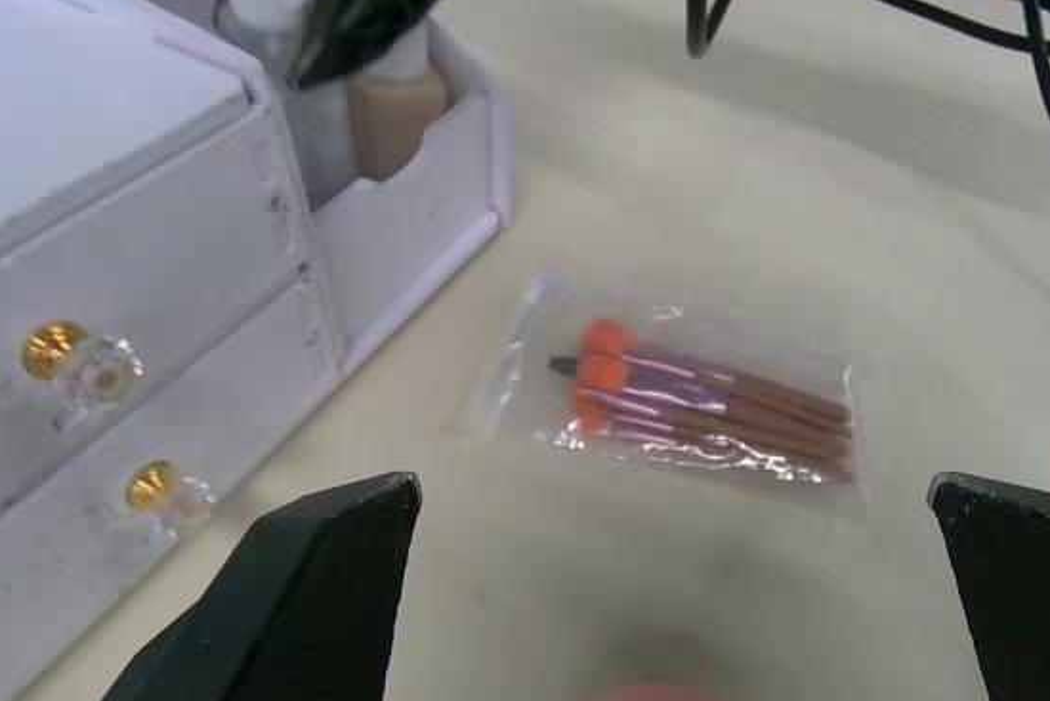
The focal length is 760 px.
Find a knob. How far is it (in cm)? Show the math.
Position in the image: (159, 489)
Opposite edges: (154, 514), (188, 476)
Size in the image = sqrt((188 - 154)**2 + (514 - 476)**2) = 51 px
True size ~ 1.4 cm
Depth = focal length * true size / size in the image = 760 * 1.4 / 51 = 20.9 cm
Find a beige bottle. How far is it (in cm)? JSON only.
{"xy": [398, 96], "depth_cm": 27.7}
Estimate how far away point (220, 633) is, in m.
0.060
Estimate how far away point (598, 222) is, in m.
0.358
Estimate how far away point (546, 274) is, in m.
0.333
